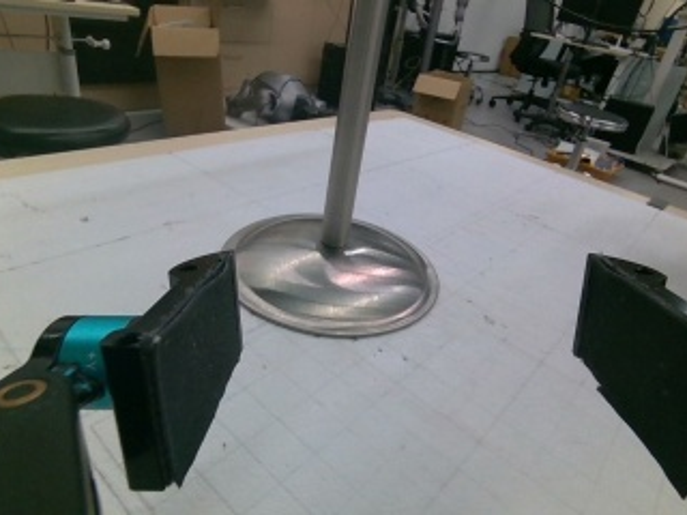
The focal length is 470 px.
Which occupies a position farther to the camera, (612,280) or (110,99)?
(110,99)

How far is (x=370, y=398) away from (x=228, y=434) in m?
0.068

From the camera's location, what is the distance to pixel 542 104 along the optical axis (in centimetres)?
366.7

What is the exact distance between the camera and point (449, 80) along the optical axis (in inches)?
113.76

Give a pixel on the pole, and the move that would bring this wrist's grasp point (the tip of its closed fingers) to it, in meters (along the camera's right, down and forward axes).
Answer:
(353, 119), offset (-0.009, -0.087, 0.153)

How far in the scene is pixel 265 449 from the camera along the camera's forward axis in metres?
0.196

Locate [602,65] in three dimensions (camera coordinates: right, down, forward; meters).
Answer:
(2.011, -1.494, 3.514)

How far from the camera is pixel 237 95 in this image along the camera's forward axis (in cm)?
270.4

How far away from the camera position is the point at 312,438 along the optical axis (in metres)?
0.203

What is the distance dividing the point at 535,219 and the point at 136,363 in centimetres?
44.3

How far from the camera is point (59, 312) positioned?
25.1 cm

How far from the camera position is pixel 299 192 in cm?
42.7

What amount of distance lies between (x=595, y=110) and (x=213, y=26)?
198.3cm

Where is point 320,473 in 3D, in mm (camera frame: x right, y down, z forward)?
(-9, 88, 190)

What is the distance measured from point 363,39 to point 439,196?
237 millimetres

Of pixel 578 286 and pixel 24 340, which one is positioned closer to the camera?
pixel 24 340

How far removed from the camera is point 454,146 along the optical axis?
24.54 inches

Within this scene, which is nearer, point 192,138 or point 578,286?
point 578,286
